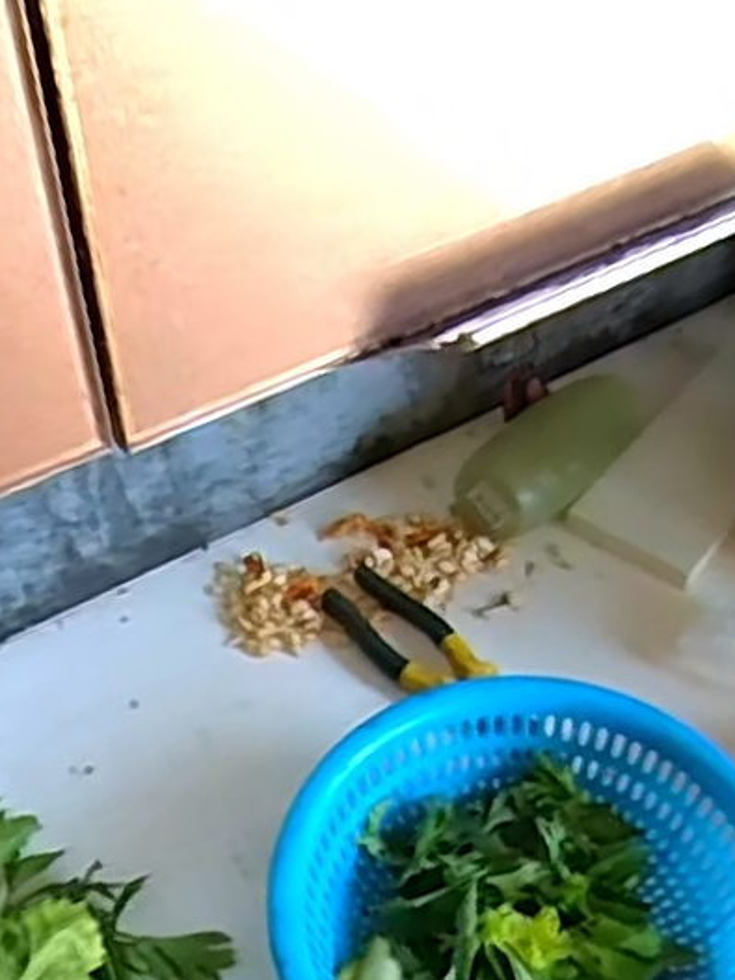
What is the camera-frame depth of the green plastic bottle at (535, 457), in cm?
86.3
